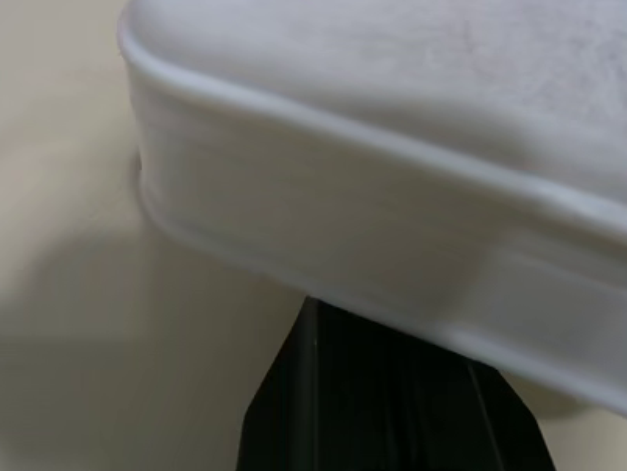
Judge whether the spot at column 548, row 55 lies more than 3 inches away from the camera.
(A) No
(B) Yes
(A)
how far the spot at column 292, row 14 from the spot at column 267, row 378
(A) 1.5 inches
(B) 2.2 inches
(A)
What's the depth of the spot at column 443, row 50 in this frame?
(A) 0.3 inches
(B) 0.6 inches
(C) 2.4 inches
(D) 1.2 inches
(C)
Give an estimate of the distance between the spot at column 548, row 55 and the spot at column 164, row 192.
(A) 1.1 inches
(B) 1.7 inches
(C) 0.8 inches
(B)
